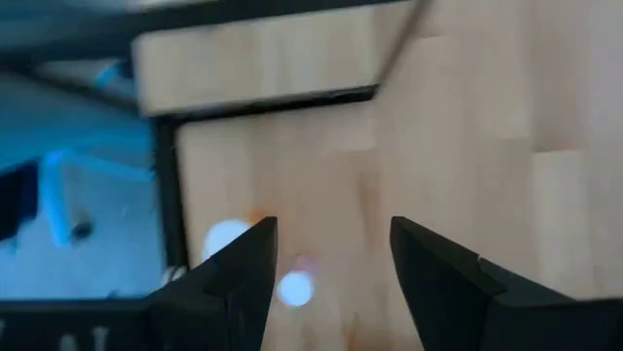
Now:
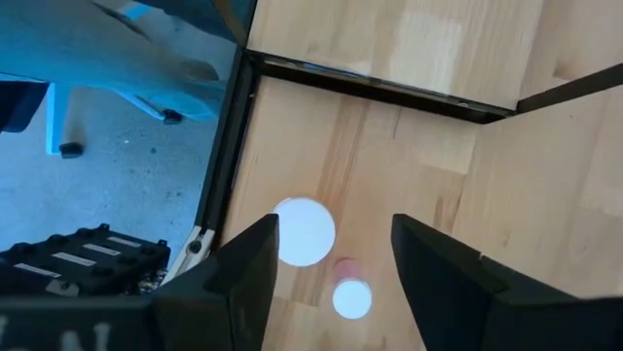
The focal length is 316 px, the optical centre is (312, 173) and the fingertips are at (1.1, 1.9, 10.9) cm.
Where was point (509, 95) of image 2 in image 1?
[364, 70]
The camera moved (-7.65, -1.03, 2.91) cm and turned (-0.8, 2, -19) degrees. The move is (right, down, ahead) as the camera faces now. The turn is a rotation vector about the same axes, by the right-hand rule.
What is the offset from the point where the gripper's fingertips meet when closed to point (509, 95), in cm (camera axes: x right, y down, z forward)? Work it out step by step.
Same point in image 1: (364, 70)
Lens distortion: small
With the camera's turn undone = (364, 70) rotated by (0.8, -2, 19) degrees = (384, 87)
Shift in x = 384 - 509 = -125 px
Pixels from centre = 384 - 312 = 72 px
Depth = (focal length × move right - pixels from centre × move ahead) / shift = (316 × (-7.65) - 72 × 2.91) / (-125) = (-2417.4 - 209.52) / (-125) = -2626.92 / (-125) = 21.0 cm
Right of the camera ≈ 13.3 cm
Down from the camera ≈ -5.2 cm
Offset = (right, down, depth) - fingertips = (13.3, -5.2, 21.0) - (1.1, 1.9, 10.9) = (12.2, -7.1, 10.1) cm
Would the fingertips close on that exact spot? no
